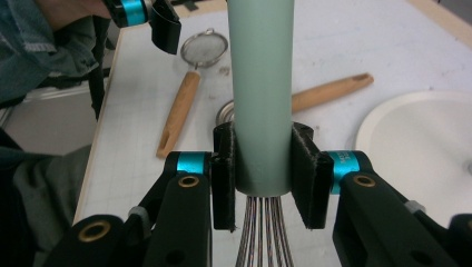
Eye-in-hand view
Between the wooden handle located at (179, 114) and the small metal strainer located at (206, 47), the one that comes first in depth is the wooden handle.
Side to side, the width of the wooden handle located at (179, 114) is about 2.1cm.
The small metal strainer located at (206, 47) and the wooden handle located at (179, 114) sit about 16.1cm from each other.
